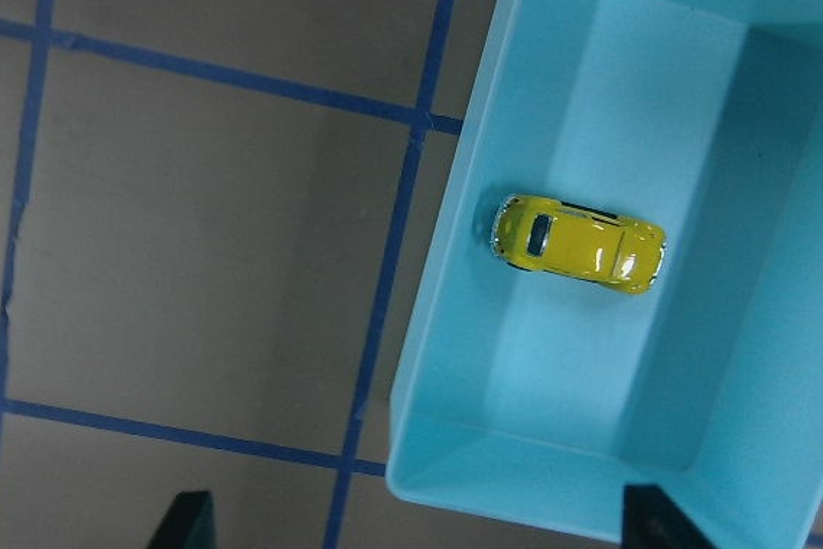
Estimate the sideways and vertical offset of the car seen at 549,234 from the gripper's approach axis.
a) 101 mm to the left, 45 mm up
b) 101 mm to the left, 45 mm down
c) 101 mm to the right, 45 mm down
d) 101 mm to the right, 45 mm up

d

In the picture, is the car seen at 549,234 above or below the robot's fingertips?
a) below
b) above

b

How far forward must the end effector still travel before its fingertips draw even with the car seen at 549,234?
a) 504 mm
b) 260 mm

b

